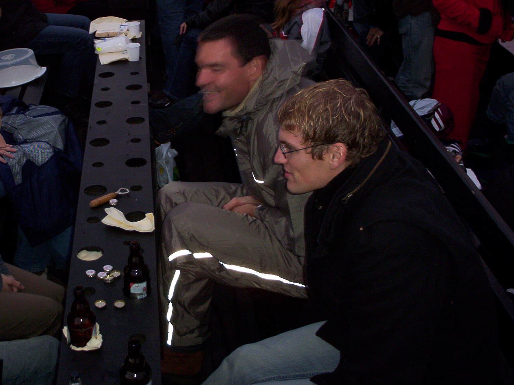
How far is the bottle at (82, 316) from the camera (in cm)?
186.1
